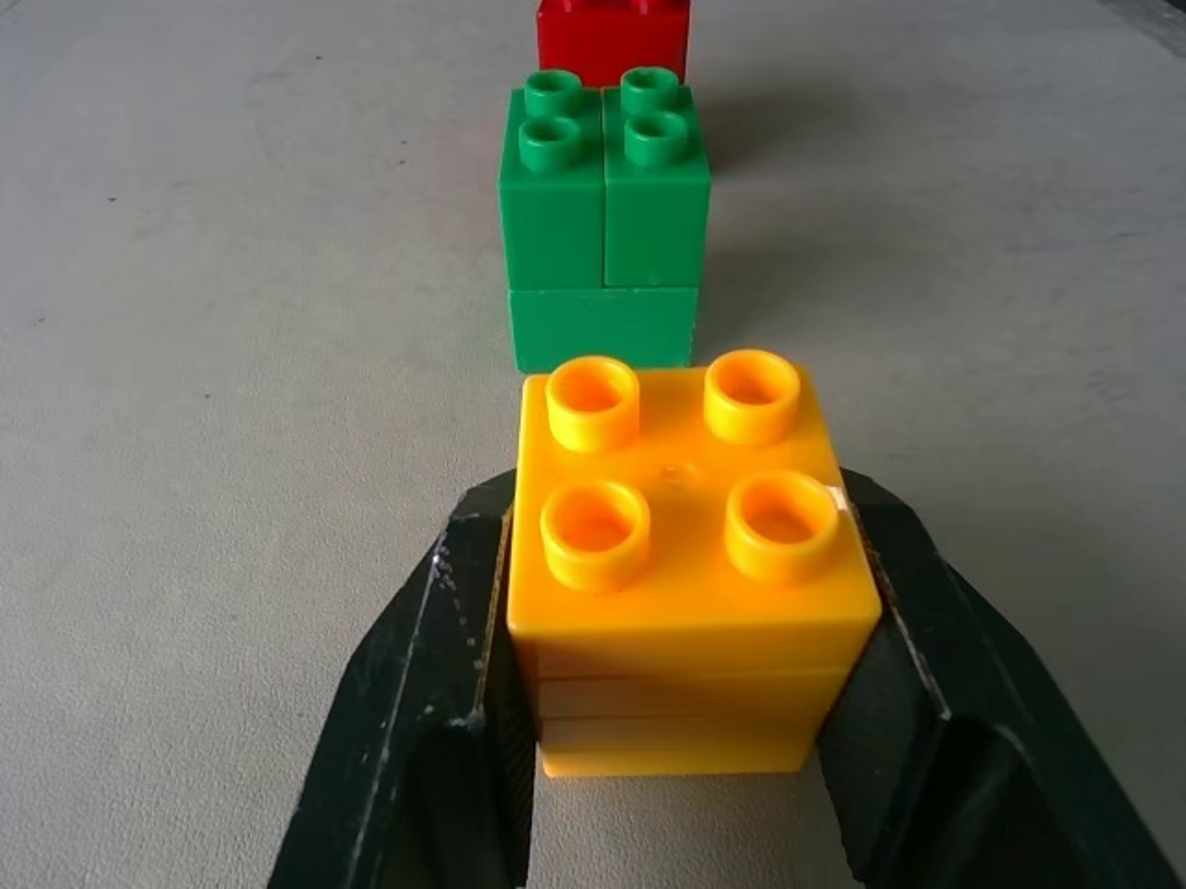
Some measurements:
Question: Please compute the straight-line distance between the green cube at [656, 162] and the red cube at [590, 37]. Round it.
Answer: 6 cm

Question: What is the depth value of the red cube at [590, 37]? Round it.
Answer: 15 cm

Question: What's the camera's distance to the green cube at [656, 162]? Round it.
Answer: 11 cm

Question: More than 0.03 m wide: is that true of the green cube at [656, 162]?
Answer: no

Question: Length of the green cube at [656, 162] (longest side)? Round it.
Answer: 4 cm

